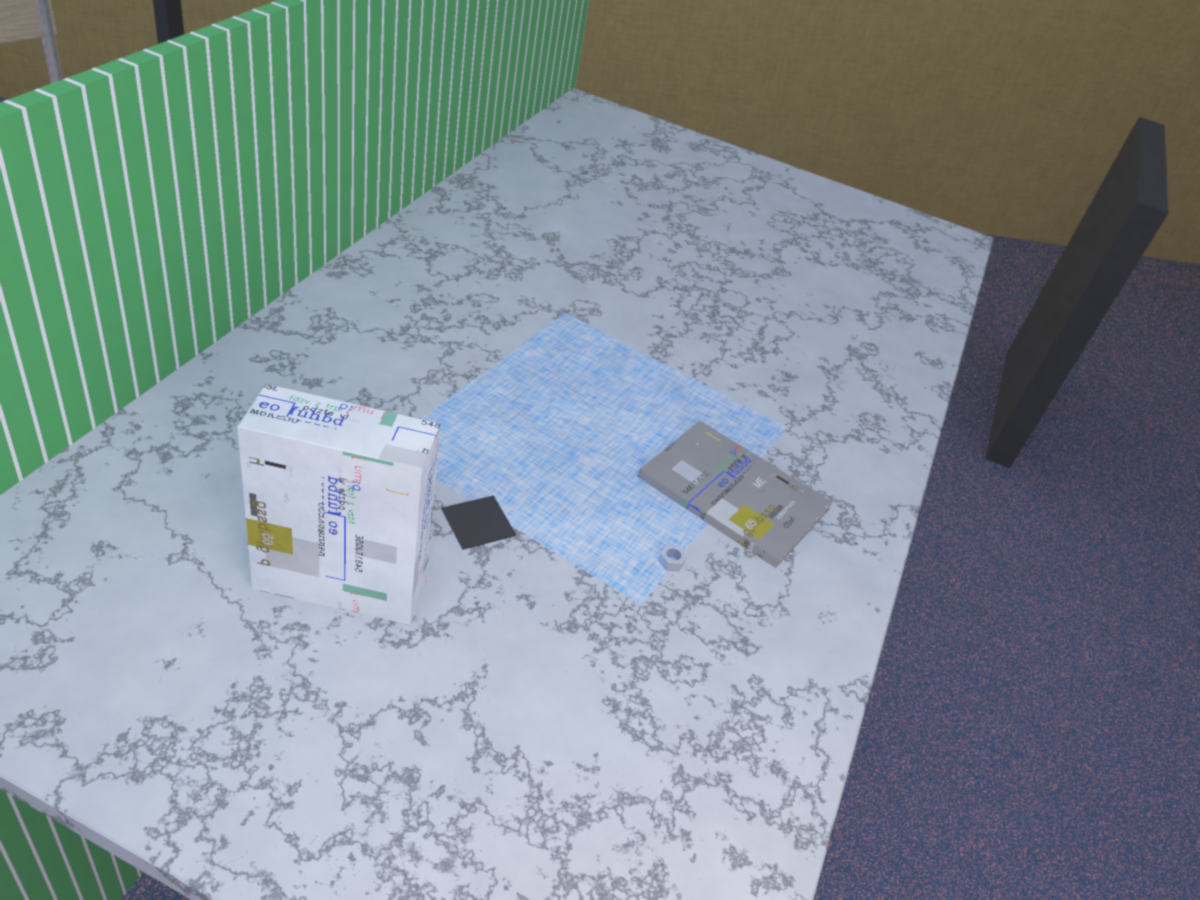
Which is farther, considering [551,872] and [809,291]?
[809,291]

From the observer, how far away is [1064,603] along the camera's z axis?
246.5cm

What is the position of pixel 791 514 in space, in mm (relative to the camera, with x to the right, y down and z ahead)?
(224, 76, 1162)

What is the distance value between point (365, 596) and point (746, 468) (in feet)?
1.618

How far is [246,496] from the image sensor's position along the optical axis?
0.880 m

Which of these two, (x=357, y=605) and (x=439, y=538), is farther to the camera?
(x=439, y=538)

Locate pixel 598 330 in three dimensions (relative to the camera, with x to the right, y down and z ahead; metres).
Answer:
(-0.002, -0.167, 1.389)

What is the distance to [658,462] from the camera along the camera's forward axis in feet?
3.898

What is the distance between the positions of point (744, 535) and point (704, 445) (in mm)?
150

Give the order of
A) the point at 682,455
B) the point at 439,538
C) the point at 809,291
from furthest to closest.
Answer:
the point at 809,291, the point at 682,455, the point at 439,538

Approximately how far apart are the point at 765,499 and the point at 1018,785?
4.161 ft

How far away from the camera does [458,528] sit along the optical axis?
3.501ft

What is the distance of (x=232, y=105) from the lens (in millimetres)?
1084

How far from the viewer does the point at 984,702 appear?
2191 millimetres

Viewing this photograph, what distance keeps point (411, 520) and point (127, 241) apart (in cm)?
44.8

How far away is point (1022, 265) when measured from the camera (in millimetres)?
3779

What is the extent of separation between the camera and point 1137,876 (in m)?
1.939
